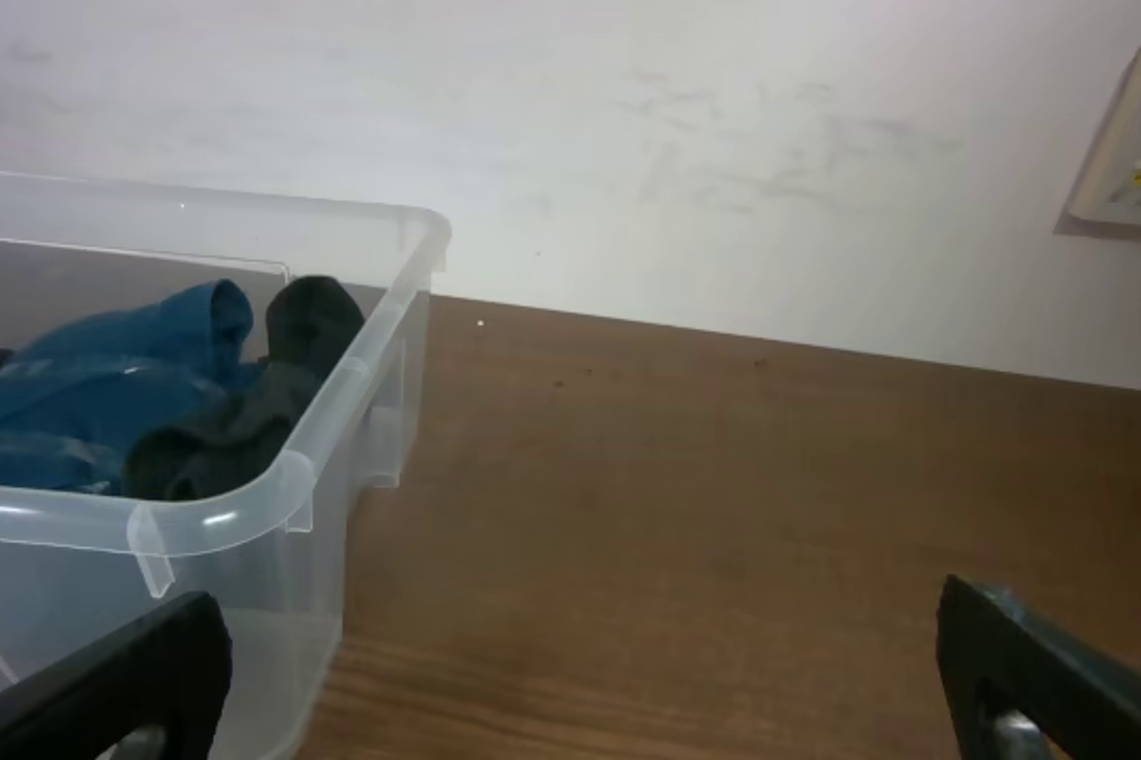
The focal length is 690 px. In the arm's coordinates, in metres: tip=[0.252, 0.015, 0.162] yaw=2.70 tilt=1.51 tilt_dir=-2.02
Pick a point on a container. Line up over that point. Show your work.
Container: at (26, 568)
Where the gripper would land: below the image
Error right in the image ≈ -0.136 m
Error up in the image ≈ 0.070 m
Image right, in the arm's axes = (cos(yaw), sin(yaw)) = (cos(2.70), sin(2.70)) = (-0.904, 0.427)
Image up, in the arm's axes = (-sin(yaw), cos(yaw)) = (-0.427, -0.904)
Move = error right * image right + error up * image up = -0.136 * (-0.904, 0.427) + 0.070 * (-0.427, -0.904) = (0.093, -0.121) m
New position = tip + move = (0.252, 0.015) + (0.093, -0.121) = (0.345, -0.106) m
Length of the move = sqrt(0.093^2 + (-0.121)^2) = 0.153 m
Lined up to begin with (within 0.02 m)? 0.153 >= 0.02, so no
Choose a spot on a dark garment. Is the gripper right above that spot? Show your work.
Dark garment: at (210, 452)
Where the gripper would land: below the image
Error right in the image ≈ -0.116 m
Error up in the image ≈ 0.133 m
Image right, in the arm's axes = (cos(yaw), sin(yaw)) = (cos(2.70), sin(2.70)) = (-0.904, 0.427)
Image up, in the arm's axes = (-sin(yaw), cos(yaw)) = (-0.427, -0.904)
Move = error right * image right + error up * image up = -0.116 * (-0.904, 0.427) + 0.133 * (-0.427, -0.904) = (0.048, -0.170) m
New position = tip + move = (0.252, 0.015) + (0.048, -0.170) = (0.300, -0.155) m
Length of the move = sqrt(0.048^2 + (-0.170)^2) = 0.177 m
Lined up (within 0.02 m)? 0.177 >= 0.02, so no
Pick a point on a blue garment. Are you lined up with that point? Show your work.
Blue garment: at (41, 429)
Where the gripper would land: below the image
Error right in the image ≈ -0.219 m
Error up in the image ≈ 0.186 m
Image right, in the arm's axes = (cos(yaw), sin(yaw)) = (cos(2.70), sin(2.70)) = (-0.904, 0.427)
Image up, in the arm's axes = (-sin(yaw), cos(yaw)) = (-0.427, -0.904)
Move = error right * image right + error up * image up = -0.219 * (-0.904, 0.427) + 0.186 * (-0.427, -0.904) = (0.119, -0.262) m
New position = tip + move = (0.252, 0.015) + (0.119, -0.262) = (0.371, -0.247) m
Length of the move = sqrt(0.119^2 + (-0.262)^2) = 0.288 m
Lined up (within 0.02 m)? 0.288 >= 0.02, so no
